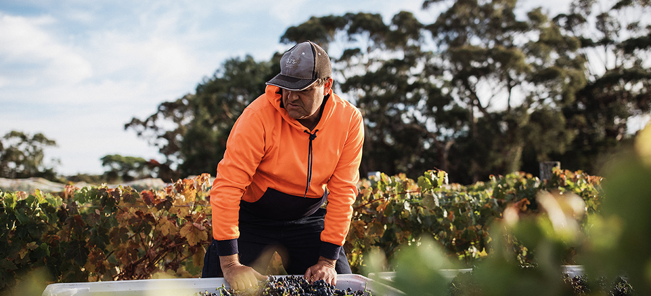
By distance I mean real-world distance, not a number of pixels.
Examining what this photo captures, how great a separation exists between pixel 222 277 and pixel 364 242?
1515 mm

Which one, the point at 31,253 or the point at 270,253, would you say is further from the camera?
the point at 31,253

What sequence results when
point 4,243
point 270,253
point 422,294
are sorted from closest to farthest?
point 422,294 → point 270,253 → point 4,243

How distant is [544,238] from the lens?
36cm

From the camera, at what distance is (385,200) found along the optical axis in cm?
334

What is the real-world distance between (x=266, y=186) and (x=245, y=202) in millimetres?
164

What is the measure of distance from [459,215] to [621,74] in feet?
77.8

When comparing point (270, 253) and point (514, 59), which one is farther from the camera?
point (514, 59)

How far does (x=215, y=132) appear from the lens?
27.9m

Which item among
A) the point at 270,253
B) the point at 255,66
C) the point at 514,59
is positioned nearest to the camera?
the point at 270,253

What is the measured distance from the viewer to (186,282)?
171cm

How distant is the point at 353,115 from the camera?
2.25 m

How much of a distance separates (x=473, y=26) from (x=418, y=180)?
78.4 ft

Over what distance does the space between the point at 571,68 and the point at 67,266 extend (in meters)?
25.3

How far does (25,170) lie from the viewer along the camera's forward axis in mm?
26859

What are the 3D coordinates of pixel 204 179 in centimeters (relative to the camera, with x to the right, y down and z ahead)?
(-93, 24, 341)

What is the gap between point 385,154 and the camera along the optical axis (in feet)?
76.5

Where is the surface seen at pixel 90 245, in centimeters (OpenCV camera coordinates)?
(-155, 65, 293)

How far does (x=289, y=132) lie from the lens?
212 centimetres

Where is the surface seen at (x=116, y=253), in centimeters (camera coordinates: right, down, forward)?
(-136, 69, 289)

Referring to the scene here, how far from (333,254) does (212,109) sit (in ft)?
88.3

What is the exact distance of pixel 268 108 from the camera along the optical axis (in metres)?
2.06

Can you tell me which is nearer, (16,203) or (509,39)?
(16,203)
